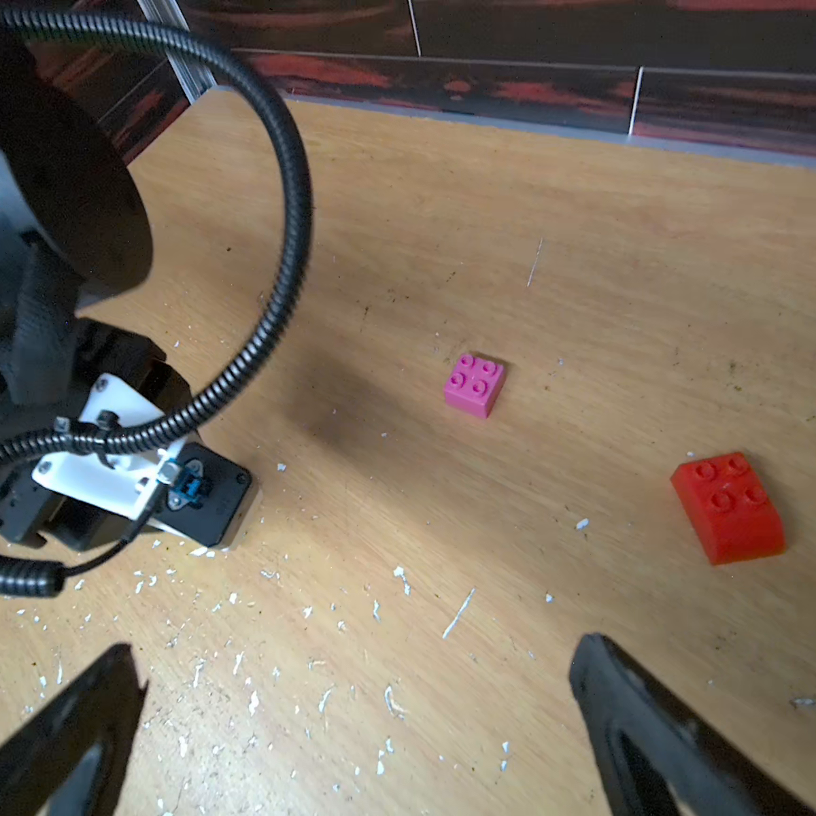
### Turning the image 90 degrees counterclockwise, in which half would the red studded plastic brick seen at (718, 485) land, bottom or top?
Top.

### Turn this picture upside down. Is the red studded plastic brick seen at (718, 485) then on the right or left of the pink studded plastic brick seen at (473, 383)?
Left.

